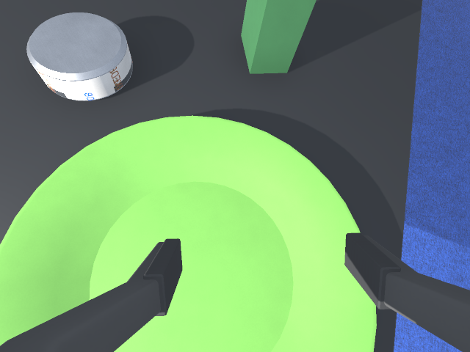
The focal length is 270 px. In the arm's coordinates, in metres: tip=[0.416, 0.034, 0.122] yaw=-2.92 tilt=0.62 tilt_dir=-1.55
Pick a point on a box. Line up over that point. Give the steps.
Box: at (273, 33)
Spot straight below the gripper: (232, 272)
Offset right in the image: about 0.038 m
Offset up in the image: about 0.211 m
Image right, in the arm's axes = (cos(yaw), sin(yaw)) = (cos(-2.92), sin(-2.92)) = (-0.976, -0.220)
Image up, in the arm's axes = (-sin(yaw), cos(yaw)) = (0.220, -0.976)
Move = offset right * image right + offset up * image up = 0.038 * (-0.976, -0.220) + 0.211 * (0.220, -0.976) = (0.009, -0.214) m
Target = tip + move = (0.416, 0.034) + (0.009, -0.214) = (0.425, -0.180) m
Distance to move = sqrt(0.009^2 + (-0.214)^2) = 0.214 m
Already lined up (within 0.02 m)? 0.214 >= 0.02, so no
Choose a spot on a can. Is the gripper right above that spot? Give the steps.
Can: at (81, 56)
Spot straight below the gripper: (232, 272)
Offset right in the image: about -0.135 m
Offset up in the image: about 0.180 m
Image right, in the arm's axes = (cos(yaw), sin(yaw)) = (cos(-2.92), sin(-2.92)) = (-0.976, -0.220)
Image up, in the arm's axes = (-sin(yaw), cos(yaw)) = (0.220, -0.976)
Move = offset right * image right + offset up * image up = -0.135 * (-0.976, -0.220) + 0.180 * (0.220, -0.976) = (0.171, -0.146) m
Target = tip + move = (0.416, 0.034) + (0.171, -0.146) = (0.587, -0.112) m
Distance to move = sqrt(0.171^2 + (-0.146)^2) = 0.225 m
Lined up (within 0.02 m)? 0.225 >= 0.02, so no
